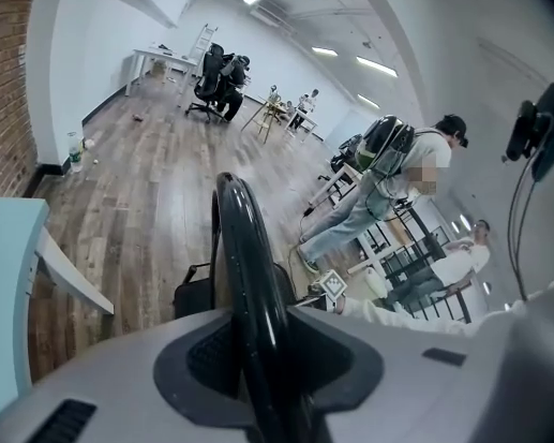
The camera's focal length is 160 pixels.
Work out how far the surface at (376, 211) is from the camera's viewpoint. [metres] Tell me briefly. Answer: The camera is 1.11 meters from the surface at (376, 211).
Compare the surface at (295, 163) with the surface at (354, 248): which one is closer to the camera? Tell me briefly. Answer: The surface at (354, 248) is the nearer one.
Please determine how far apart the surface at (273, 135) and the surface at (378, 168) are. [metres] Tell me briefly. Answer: Around 3.30 meters, point to point.
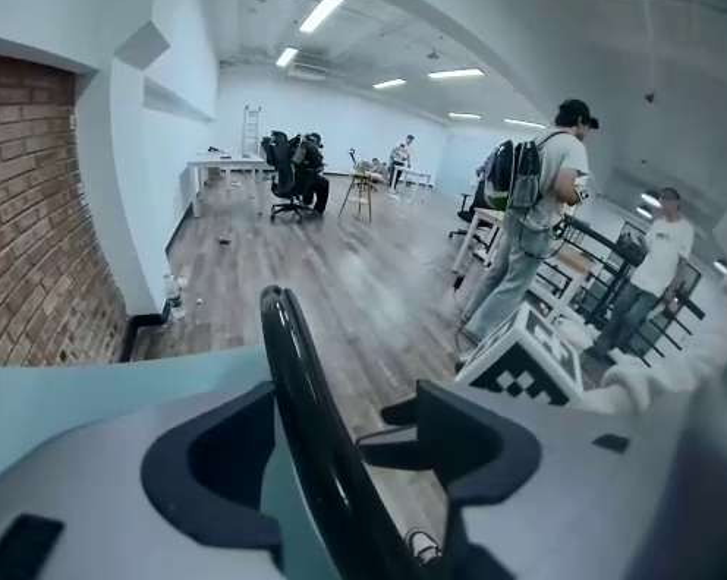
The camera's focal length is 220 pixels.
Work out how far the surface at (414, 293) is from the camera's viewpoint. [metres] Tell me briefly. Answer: The camera is 1.99 meters from the surface at (414, 293).
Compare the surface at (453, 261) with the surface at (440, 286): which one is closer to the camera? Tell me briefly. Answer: The surface at (440, 286) is the nearer one.
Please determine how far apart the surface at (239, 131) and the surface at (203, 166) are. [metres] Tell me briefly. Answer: Around 3.74 meters, point to point.
